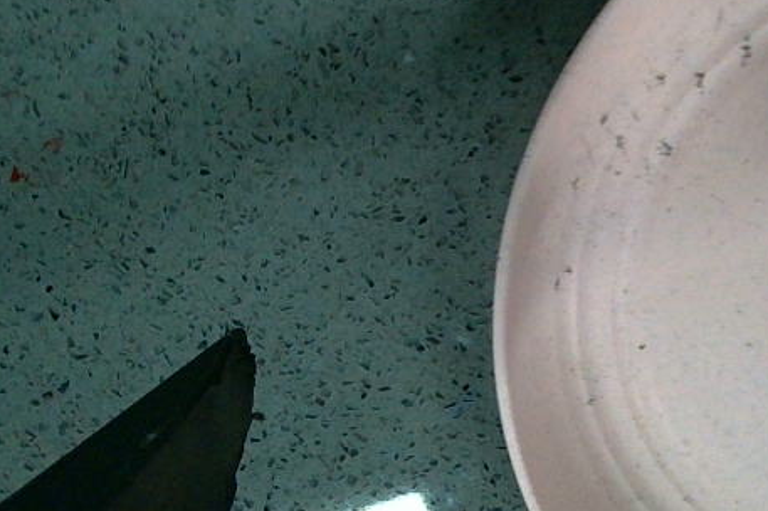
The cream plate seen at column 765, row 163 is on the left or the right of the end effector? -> right
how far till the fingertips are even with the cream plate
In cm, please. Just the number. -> 7.5
